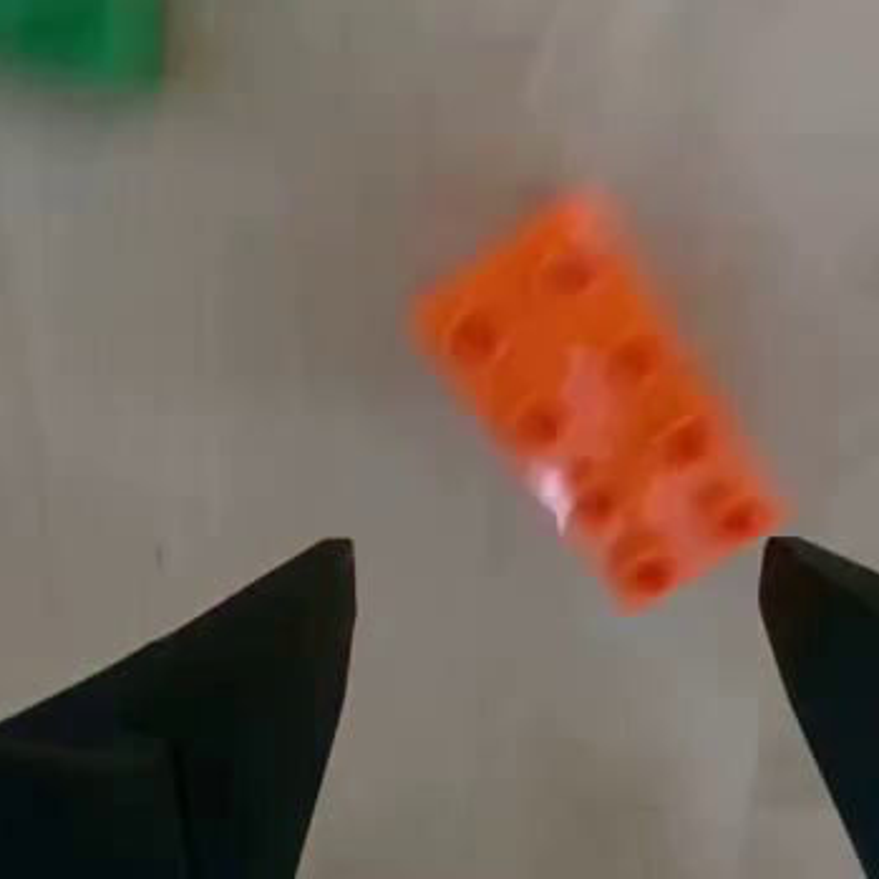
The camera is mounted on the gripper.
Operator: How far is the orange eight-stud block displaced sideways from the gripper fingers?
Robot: right 0.7 centimetres
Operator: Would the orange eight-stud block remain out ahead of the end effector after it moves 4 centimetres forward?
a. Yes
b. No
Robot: b. No
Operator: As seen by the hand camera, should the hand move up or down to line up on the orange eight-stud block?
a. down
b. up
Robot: b. up
